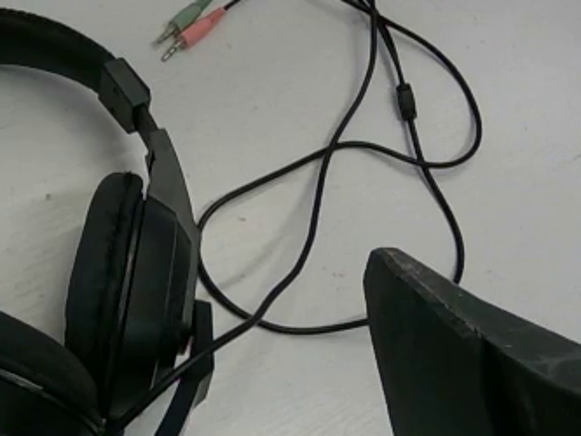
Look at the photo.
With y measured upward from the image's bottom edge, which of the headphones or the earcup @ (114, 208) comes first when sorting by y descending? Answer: The earcup.
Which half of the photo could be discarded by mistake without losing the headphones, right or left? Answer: Right.
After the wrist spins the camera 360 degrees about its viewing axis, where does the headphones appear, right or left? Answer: Left.
